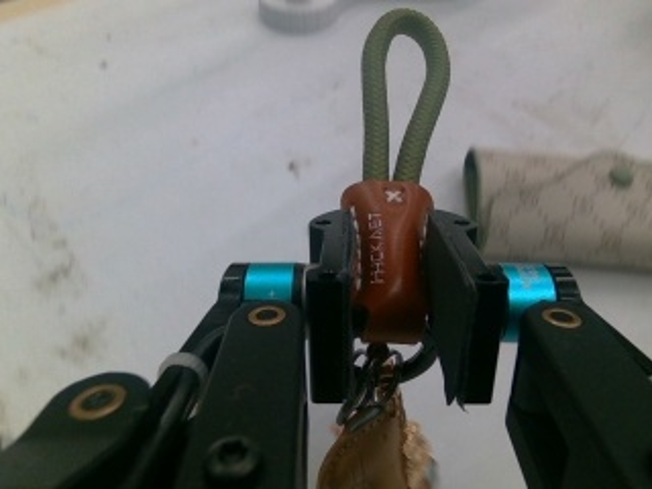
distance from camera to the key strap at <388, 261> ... 103 mm
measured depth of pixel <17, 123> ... 256 mm
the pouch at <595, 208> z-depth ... 183 mm
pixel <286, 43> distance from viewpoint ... 308 mm
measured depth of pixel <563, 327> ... 70 mm
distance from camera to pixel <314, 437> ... 155 mm
